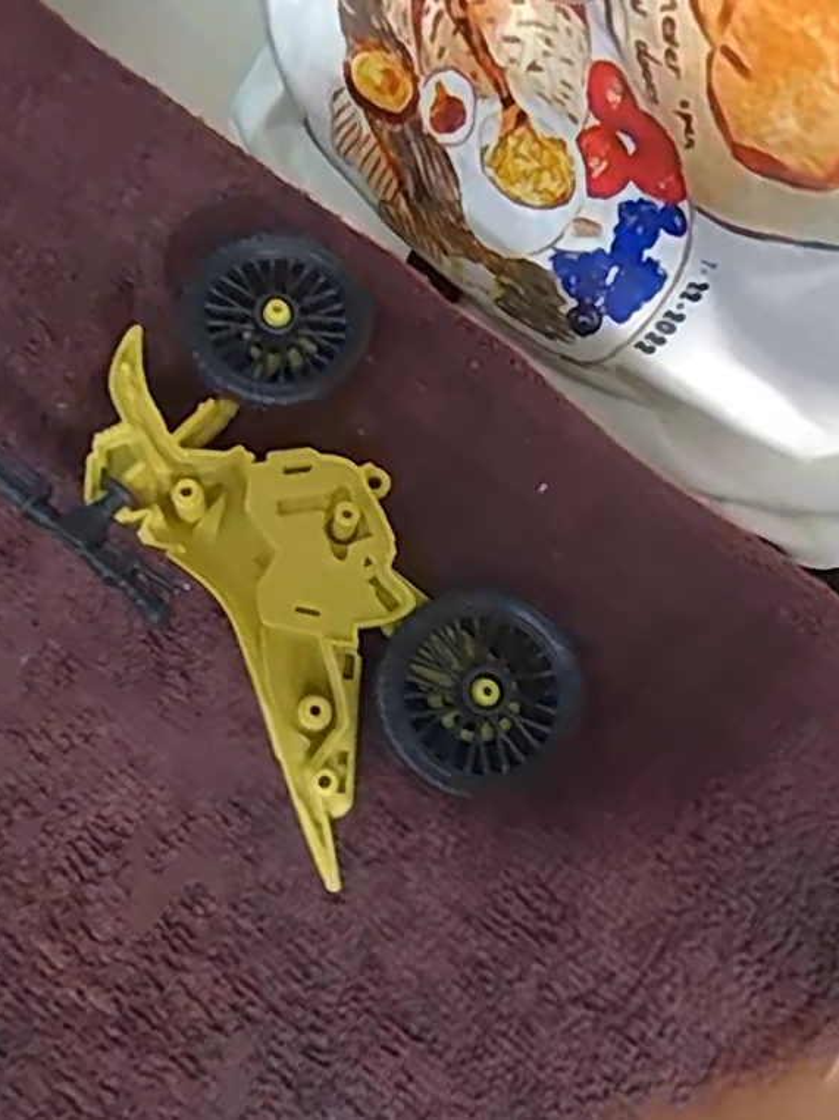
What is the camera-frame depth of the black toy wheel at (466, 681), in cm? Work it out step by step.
Edges: (374, 692), (584, 692)
Real size across the line of sight ≈ 4.0 cm
Apparent size = 584 - 374 = 210 px
Focal length ≈ 880 px
Distance from the camera = focal length × real size / apparent size = 880 × 4.0 / 210 = 16.8 cm
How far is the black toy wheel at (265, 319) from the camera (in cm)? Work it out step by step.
Edges: (180, 319), (373, 319)
Real size across the line of sight ≈ 4.0 cm
Apparent size = 373 - 180 = 193 px
Distance from the camera = focal length × real size / apparent size = 880 × 4.0 / 193 = 18.2 cm
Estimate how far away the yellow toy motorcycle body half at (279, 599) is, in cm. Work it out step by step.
Edges: (132, 328), (338, 889)
Real size across the line of sight ≈ 11.6 cm
Apparent size = √((338 - 132)² + (889 - 328)²) = 598 px
Distance from the camera = focal length × real size / apparent size = 880 × 11.6 / 598 = 17.1 cm
